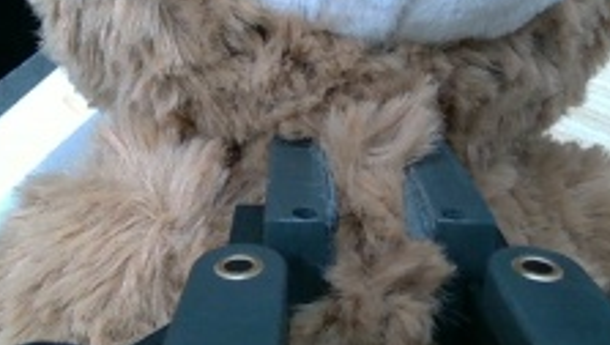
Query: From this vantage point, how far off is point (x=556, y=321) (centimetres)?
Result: 6.3 centimetres
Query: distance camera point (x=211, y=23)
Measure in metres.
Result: 0.091 metres
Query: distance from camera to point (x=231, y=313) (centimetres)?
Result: 6.5 centimetres
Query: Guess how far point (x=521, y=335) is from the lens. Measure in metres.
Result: 0.063 metres
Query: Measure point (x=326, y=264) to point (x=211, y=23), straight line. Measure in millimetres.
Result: 41 millimetres
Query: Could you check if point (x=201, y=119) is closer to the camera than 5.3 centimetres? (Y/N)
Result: N
